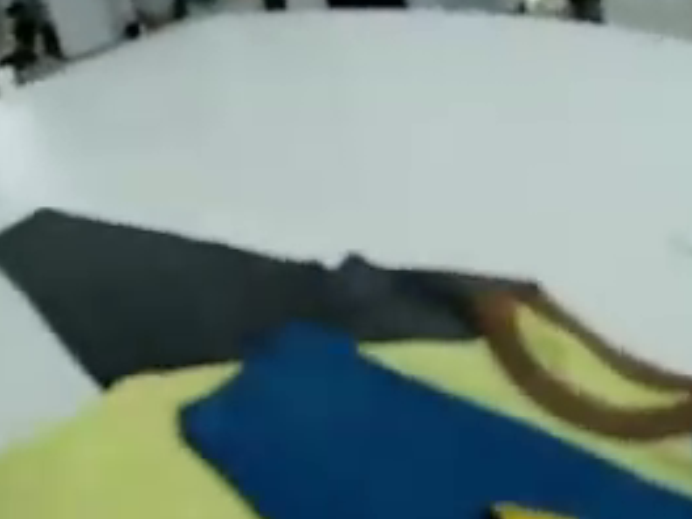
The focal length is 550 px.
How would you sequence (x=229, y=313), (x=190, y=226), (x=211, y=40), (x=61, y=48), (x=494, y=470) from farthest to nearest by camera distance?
1. (x=61, y=48)
2. (x=211, y=40)
3. (x=190, y=226)
4. (x=229, y=313)
5. (x=494, y=470)

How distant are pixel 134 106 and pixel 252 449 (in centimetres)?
74.2

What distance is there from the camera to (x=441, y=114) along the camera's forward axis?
0.567 meters

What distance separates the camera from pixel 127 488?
0.212 meters

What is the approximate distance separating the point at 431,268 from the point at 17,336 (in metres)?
0.281

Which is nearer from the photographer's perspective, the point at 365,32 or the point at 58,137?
the point at 58,137

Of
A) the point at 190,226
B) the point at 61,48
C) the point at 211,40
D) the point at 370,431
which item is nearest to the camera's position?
the point at 370,431

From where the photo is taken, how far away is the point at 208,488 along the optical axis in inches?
8.40

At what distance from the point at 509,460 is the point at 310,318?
0.139 m

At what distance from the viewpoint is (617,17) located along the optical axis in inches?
74.05

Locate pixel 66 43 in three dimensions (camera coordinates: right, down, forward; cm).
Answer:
(-260.8, -216.4, 456.2)

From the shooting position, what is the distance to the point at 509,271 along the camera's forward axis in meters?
0.328

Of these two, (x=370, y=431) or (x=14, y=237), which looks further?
(x=14, y=237)

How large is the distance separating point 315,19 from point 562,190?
1.009 metres

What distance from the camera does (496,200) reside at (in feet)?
1.323

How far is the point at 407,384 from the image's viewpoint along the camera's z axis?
0.255 meters

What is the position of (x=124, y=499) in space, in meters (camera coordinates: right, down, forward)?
(-0.090, 0.106, 0.208)

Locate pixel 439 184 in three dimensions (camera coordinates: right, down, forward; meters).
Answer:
(0.076, -0.058, 0.434)

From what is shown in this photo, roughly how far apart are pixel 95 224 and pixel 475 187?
1.078 ft

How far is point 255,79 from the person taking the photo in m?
0.810

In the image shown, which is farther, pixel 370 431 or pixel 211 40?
pixel 211 40

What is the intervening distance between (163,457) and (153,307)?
0.130 metres

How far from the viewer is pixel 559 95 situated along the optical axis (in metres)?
0.575
